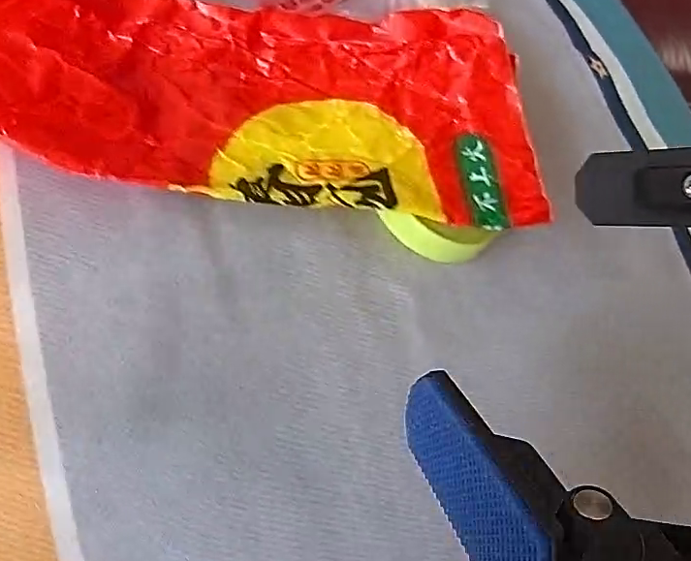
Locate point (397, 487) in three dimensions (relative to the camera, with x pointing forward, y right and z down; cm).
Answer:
(16.5, 1.8, 5.9)

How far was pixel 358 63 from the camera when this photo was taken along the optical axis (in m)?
0.20

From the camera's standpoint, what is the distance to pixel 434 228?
193 millimetres

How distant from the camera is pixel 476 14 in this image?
8.02 inches

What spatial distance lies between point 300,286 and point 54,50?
0.327 ft

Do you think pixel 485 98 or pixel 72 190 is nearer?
pixel 72 190

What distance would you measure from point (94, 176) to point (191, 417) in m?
0.07

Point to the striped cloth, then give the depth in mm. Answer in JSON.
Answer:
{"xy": [183, 455], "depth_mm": 140}

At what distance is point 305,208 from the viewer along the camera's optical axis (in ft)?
0.61

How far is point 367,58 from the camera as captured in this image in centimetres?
19.6

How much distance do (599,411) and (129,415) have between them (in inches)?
6.84

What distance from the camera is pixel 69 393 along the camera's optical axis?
132mm

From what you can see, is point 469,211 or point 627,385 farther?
point 627,385

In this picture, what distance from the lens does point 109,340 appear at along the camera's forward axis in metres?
0.14

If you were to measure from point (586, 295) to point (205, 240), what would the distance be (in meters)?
0.16

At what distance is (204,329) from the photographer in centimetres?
15.6

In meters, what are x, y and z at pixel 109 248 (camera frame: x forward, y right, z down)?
(0.151, -0.063, -0.008)

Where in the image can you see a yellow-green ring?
(445,239)

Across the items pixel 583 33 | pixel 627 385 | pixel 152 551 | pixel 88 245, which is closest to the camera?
pixel 152 551
